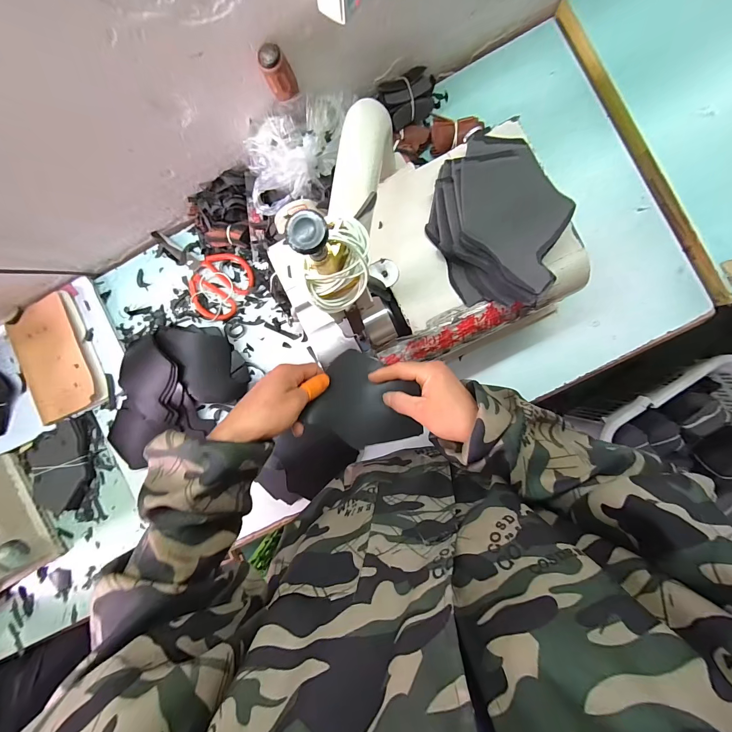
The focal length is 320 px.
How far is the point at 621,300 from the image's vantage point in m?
0.50

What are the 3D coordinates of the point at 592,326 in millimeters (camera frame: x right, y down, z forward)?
(359, -62, 507)

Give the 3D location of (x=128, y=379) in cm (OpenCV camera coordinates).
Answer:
(-40.3, 2.2, 54.3)

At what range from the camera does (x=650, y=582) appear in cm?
22.2

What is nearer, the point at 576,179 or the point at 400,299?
the point at 400,299

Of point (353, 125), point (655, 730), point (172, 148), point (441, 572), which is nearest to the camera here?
point (655, 730)

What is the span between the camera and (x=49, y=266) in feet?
1.69

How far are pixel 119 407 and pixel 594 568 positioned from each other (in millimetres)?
689

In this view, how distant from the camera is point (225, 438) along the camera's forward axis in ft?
0.97

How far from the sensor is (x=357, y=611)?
23.5cm

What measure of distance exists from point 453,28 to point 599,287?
450mm

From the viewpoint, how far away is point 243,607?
30.9 centimetres

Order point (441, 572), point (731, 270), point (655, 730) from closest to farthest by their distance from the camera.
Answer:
point (655, 730) < point (441, 572) < point (731, 270)

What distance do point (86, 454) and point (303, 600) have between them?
1.772 ft

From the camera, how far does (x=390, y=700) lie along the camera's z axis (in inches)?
6.76

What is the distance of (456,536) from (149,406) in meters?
0.52

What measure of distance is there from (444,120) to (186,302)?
0.52 meters

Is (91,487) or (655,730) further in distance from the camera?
(91,487)

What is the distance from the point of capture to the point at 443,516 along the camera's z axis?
0.32 m

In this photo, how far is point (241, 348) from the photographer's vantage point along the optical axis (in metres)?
0.56

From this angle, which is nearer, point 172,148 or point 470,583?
point 470,583

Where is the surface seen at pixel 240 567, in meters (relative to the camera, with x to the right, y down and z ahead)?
(-0.142, 0.228, 0.362)

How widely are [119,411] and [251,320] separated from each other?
28.5cm
